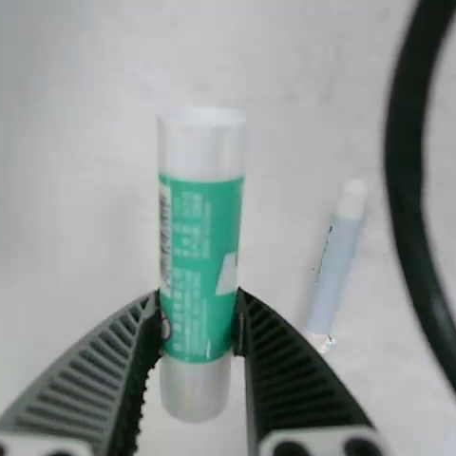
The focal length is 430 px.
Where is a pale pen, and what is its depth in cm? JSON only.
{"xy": [334, 271], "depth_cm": 19.8}
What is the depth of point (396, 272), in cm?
19.7
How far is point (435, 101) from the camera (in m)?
0.17
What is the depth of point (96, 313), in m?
0.23
